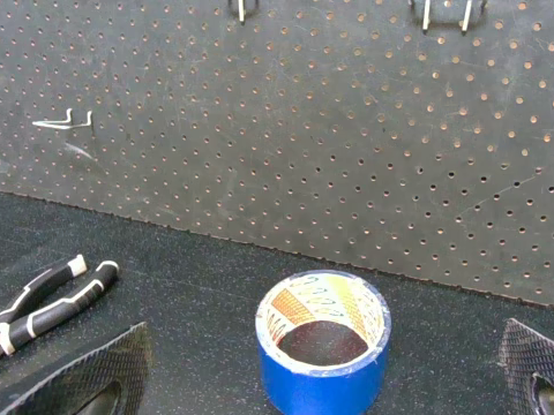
<question>Looking at this photo, which side of the pliers seen at column 22, row 323 holds the tape roll seen at column 314, row 297, right or left?</question>
<answer>Right.</answer>
<question>Should a gripper that must stay clear of the tape roll seen at column 314, row 297 avoid moving left from the pliers seen at column 22, row 323, as seen by the camera?</question>
<answer>No.</answer>
<question>To slide the pegboard seen at column 469, row 160 toward the centre of the photo, which side of it should I push, left or right?</question>
<answer>Right.</answer>
